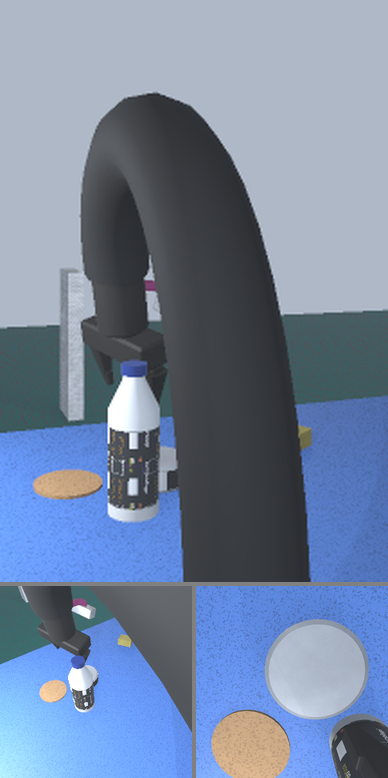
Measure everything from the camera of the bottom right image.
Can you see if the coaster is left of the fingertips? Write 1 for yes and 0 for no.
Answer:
1
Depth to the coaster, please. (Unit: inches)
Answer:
9.3 inches
